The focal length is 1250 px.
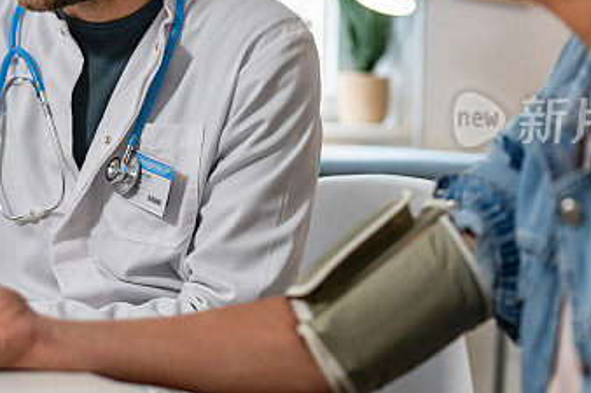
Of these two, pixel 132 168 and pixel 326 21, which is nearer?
pixel 132 168

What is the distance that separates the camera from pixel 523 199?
1.07 m

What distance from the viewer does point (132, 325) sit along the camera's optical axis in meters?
1.09

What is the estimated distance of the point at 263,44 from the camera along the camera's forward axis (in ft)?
5.54

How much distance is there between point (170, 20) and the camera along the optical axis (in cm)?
173

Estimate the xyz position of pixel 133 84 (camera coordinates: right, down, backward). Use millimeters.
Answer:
(-221, -153, -1694)

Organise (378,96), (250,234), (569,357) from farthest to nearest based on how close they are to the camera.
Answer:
(378,96) > (250,234) > (569,357)

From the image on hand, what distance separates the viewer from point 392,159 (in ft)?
11.4

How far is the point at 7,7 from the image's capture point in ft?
6.26

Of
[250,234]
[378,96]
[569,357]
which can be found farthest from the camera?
[378,96]

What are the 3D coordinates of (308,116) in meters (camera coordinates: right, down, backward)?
(0.02, -0.11, -1.68)

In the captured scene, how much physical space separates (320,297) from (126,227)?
2.09 feet

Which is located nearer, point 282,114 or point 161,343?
point 161,343

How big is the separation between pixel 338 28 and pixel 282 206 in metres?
3.09

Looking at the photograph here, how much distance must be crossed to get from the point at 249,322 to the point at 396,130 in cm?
346

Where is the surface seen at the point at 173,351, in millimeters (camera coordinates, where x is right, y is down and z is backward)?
(-105, 134, -1078)

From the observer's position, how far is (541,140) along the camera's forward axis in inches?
40.9

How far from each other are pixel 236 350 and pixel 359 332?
0.37 ft

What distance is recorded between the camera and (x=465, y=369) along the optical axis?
61.6 inches

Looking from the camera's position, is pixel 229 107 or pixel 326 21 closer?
pixel 229 107

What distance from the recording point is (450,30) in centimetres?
460

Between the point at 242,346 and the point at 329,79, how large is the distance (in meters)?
3.59

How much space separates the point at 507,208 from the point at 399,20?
3.57 metres
